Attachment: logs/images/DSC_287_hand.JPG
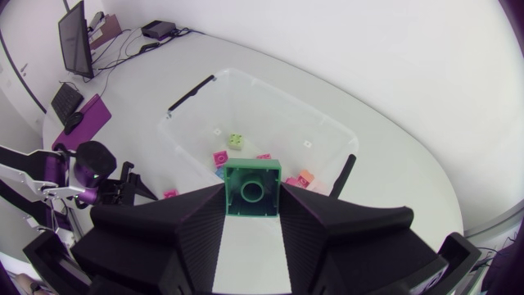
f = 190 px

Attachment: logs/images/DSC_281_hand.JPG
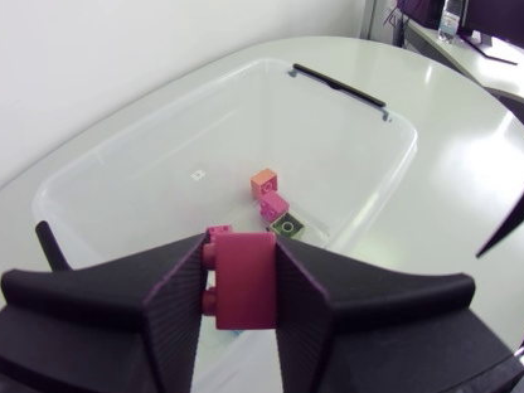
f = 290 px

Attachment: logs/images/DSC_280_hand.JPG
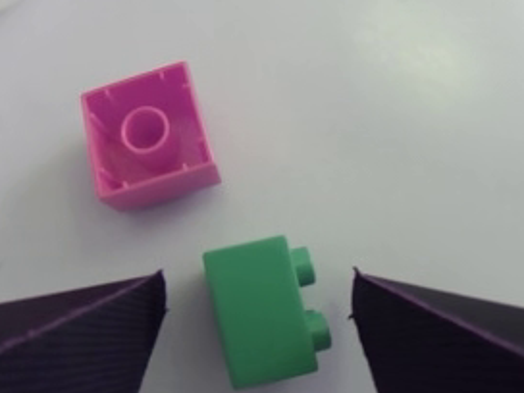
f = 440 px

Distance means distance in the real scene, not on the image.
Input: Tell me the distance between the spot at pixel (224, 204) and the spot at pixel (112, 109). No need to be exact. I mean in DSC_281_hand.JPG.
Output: 358 mm.
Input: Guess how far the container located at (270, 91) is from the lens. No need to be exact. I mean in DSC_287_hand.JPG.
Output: 315 mm.
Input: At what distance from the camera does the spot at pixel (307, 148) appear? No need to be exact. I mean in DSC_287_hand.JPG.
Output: 344 mm.
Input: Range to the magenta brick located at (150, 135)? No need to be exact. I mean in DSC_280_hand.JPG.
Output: 117 mm.
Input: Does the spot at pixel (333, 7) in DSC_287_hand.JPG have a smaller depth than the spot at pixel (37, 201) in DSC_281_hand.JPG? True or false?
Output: False.
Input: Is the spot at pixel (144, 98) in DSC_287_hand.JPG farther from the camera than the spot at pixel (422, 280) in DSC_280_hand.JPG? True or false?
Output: True.
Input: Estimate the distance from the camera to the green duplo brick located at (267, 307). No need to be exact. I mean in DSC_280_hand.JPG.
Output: 94 mm.
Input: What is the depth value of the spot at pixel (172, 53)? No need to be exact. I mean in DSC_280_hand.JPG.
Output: 140 mm.
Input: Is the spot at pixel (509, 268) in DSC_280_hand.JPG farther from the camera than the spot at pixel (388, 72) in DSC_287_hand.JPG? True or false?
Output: False.
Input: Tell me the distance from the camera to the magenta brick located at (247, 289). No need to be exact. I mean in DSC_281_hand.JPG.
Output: 87 mm.
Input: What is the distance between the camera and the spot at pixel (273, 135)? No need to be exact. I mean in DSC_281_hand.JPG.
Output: 349 mm.
